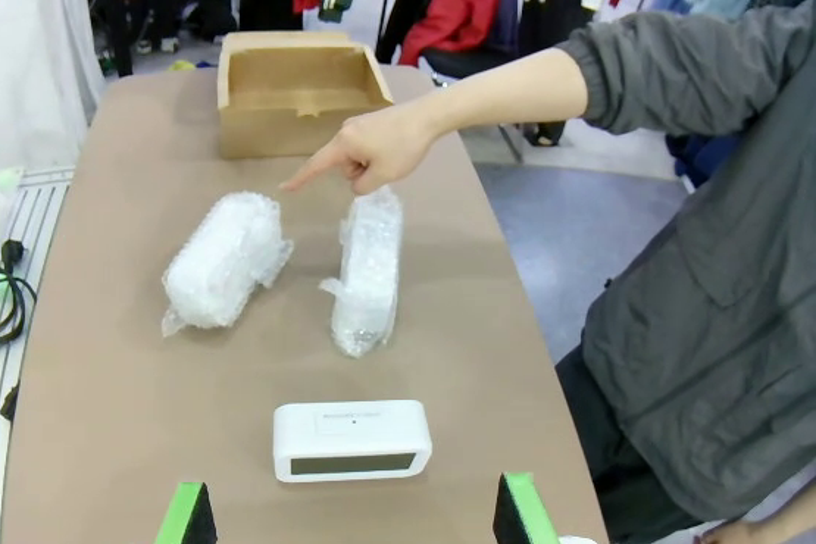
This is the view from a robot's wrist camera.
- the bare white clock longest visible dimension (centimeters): 13
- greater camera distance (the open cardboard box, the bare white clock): open cardboard box
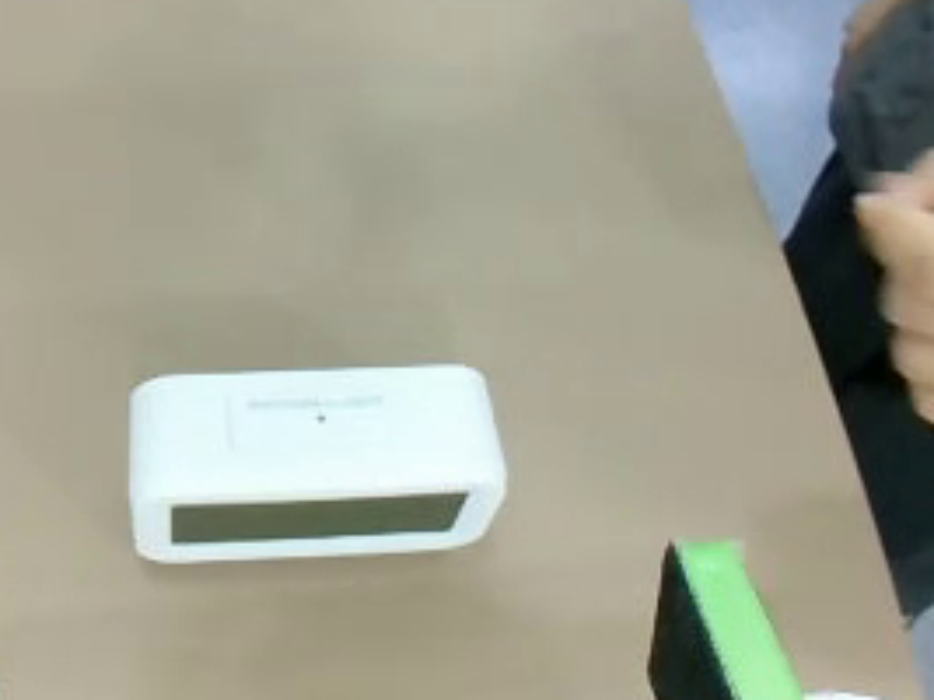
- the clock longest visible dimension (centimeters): 13
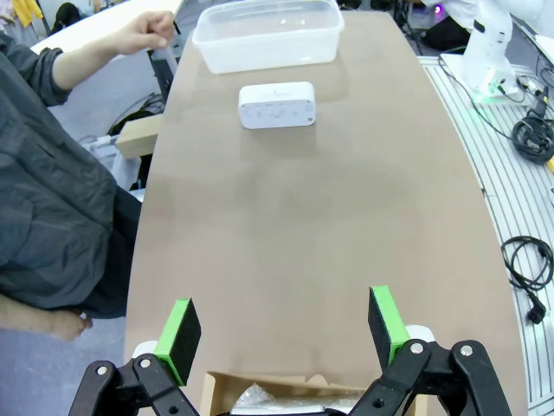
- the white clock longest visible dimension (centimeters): 13
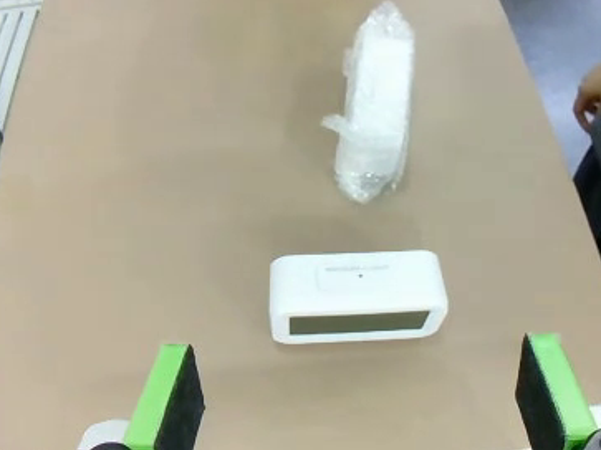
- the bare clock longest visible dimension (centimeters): 13
